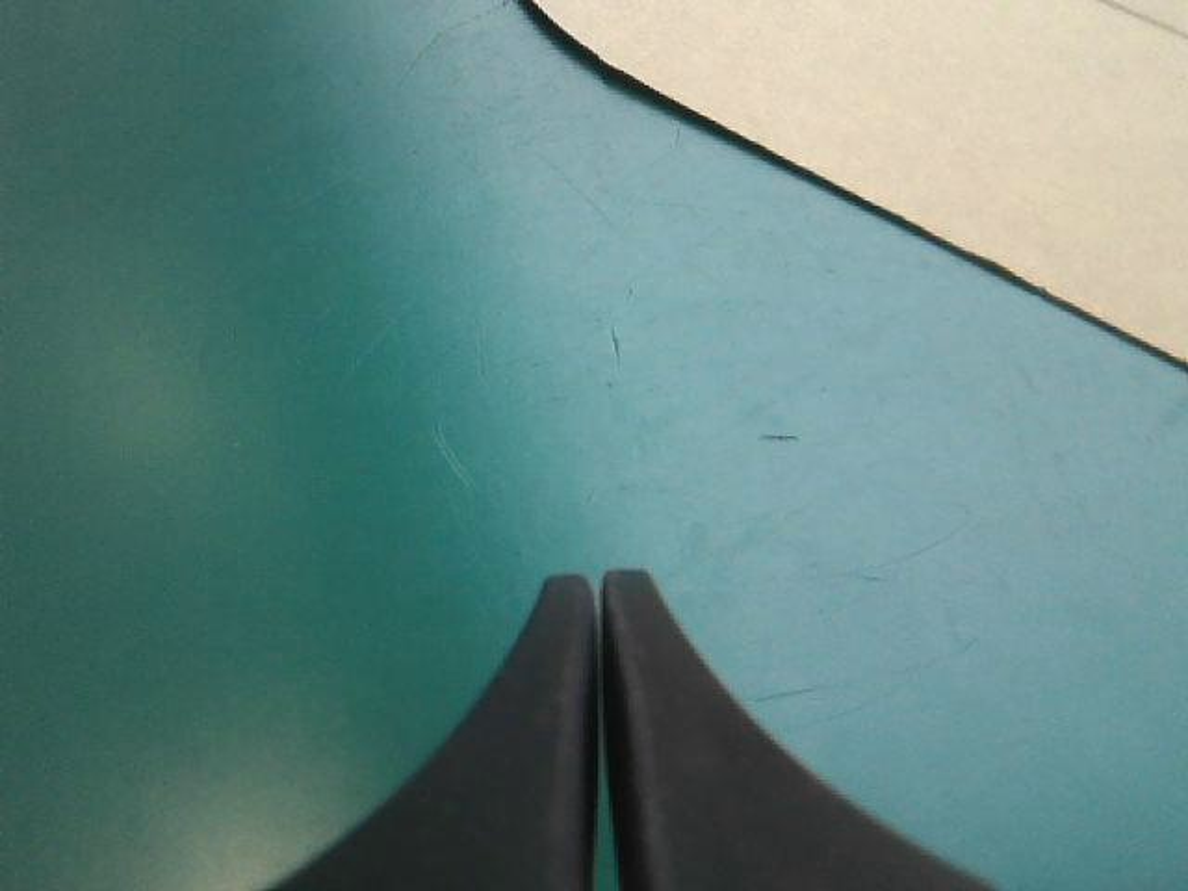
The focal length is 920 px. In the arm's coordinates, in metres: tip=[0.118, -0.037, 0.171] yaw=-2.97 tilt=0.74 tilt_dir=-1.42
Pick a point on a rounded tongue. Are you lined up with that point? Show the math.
Rounded tongue: at (966, 130)
Spot straight below the gripper: (591, 691)
Error right in the picture ≈ 0.106 m
Error up in the picture ≈ 0.144 m
Picture right, in the arm's axes = (cos(yaw), sin(yaw)) = (cos(-2.97), sin(-2.97)) = (-0.985, -0.171)
Picture up, in the arm's axes = (-sin(yaw), cos(yaw)) = (0.171, -0.985)
Move = error right · picture right + error up · picture up = 0.106 · (-0.985, -0.171) + 0.144 · (0.171, -0.985) = (-0.080, -0.160) m
New position = tip + move = (0.118, -0.037) + (-0.080, -0.160) = (0.038, -0.197) m
Distance to move = √((-0.080)² + (-0.160)²) = 0.179 m
Lined up (within 0.02 m)? 0.179 ≥ 0.02, so no
